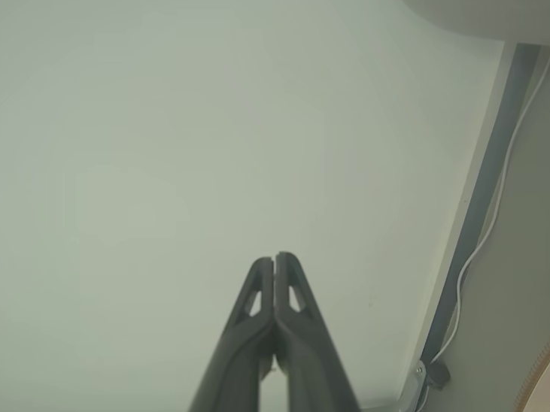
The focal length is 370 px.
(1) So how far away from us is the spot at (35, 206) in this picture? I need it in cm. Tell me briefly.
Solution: The depth is 61.7 cm.
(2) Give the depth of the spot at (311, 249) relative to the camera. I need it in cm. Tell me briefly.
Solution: Its depth is about 74.5 cm.
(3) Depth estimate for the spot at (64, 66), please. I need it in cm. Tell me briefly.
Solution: Estimated at 52.5 cm.
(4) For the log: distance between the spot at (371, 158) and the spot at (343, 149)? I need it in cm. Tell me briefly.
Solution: It comes to 5.7 cm.
